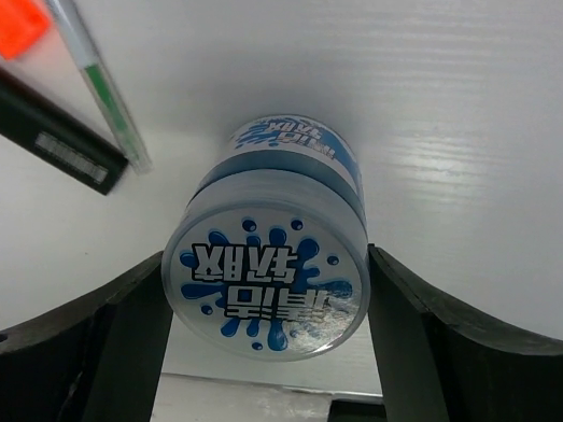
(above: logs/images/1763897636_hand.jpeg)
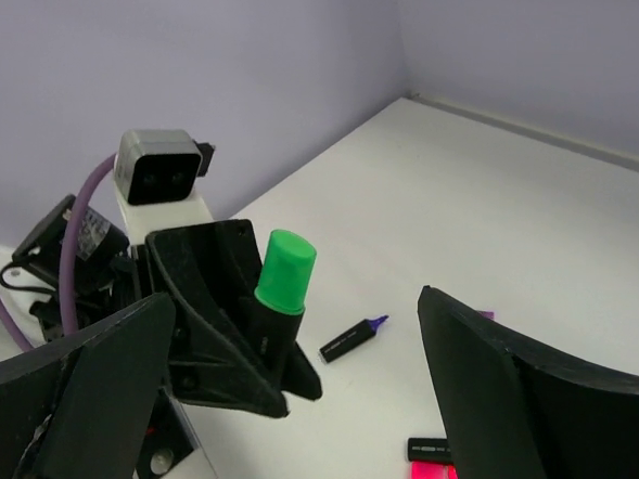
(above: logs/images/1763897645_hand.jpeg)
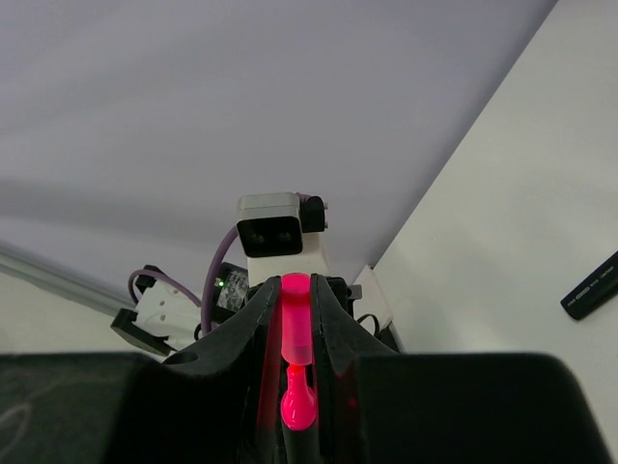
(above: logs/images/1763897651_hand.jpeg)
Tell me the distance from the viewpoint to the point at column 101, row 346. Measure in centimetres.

Roughly 77.7 centimetres.

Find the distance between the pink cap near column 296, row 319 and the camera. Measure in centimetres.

Around 15.2 centimetres.

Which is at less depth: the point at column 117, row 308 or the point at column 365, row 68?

Should be the point at column 365, row 68.

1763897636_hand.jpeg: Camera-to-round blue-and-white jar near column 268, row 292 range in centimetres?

I'd estimate 12.2 centimetres.

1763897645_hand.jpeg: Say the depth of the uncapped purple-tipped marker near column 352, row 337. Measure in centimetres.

Its depth is about 54.8 centimetres.

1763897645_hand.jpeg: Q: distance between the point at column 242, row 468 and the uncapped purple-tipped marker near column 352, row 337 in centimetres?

Best guess: 20.0 centimetres.

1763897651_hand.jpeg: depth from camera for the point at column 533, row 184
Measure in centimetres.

Close to 44.5 centimetres.

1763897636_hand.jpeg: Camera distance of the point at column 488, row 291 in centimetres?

Approximately 22.9 centimetres.

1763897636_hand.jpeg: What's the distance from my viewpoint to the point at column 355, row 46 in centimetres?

Roughly 17.3 centimetres.

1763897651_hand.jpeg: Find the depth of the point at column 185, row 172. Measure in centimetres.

66.5 centimetres from the camera.

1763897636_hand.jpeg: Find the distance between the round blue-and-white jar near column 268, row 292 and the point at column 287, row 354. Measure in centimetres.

The distance is about 2.4 centimetres.

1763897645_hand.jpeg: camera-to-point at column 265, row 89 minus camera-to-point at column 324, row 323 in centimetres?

Roughly 17.2 centimetres farther from the camera.

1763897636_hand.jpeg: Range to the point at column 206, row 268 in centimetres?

The point at column 206, row 268 sits about 12.0 centimetres away.

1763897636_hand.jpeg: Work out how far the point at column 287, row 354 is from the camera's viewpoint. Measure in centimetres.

Maybe 13.1 centimetres.

